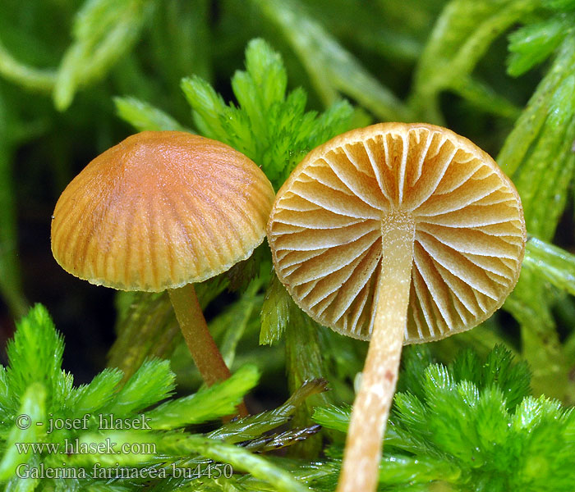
| the brown mushroom cap near (384, 189) grip opening (millimetres) | 16 |
| gripper opening for the mushroom near (163, 222) (millimetres) | 11 |
| distance from camera to the mushroom near (163, 222) (millimetres) | 49 |
